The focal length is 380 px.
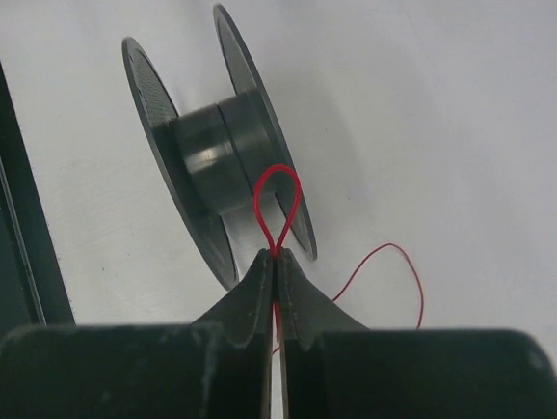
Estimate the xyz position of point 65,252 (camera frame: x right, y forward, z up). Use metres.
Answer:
(-0.216, 0.378, -0.044)

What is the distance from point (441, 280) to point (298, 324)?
0.341 meters

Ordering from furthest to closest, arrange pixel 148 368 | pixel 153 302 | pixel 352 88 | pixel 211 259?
pixel 352 88
pixel 153 302
pixel 211 259
pixel 148 368

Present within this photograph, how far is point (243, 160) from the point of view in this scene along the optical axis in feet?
0.866

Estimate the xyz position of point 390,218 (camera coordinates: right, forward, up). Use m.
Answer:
(0.115, 0.386, -0.010)

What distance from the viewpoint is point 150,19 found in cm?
42.3

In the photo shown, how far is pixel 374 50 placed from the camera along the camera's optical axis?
1.374 ft

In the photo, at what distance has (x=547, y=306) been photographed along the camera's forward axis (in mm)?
372

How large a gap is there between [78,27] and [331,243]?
370 mm

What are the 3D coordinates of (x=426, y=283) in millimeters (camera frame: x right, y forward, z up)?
(149, 375, -74)

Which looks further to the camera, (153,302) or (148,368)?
(153,302)

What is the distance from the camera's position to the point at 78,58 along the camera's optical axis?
1.360ft

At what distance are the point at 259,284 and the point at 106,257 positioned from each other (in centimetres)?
32.0

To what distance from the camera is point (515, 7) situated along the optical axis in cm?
43.0

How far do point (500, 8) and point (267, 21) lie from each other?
26.8 cm

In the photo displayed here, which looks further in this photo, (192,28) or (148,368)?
(192,28)

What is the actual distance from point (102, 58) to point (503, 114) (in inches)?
17.49

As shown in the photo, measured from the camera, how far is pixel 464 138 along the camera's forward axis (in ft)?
1.319

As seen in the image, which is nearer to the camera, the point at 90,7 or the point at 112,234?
the point at 112,234

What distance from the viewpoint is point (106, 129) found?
0.400 meters

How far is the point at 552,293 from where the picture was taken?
37.5cm

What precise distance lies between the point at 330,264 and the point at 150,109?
22.9 cm

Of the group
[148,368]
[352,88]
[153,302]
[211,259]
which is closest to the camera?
[148,368]
